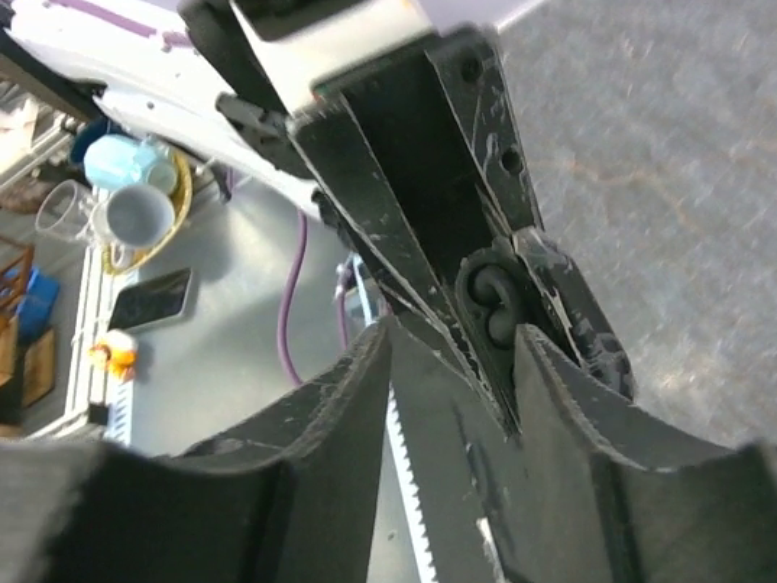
Operator: Does the point at column 495, row 298 appear on the left or right relative to the tool tip?
Robot: right
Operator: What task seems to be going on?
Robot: Gripping or touching a black mechanical part
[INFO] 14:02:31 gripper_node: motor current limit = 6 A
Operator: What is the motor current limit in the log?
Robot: 6 A
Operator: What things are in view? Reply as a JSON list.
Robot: ["gripper fingers", "black robot part", "purple cable", "phone", "light blue cup", "clear glass", "yellow ring-shaped item", "orange and white small object", "grey table"]
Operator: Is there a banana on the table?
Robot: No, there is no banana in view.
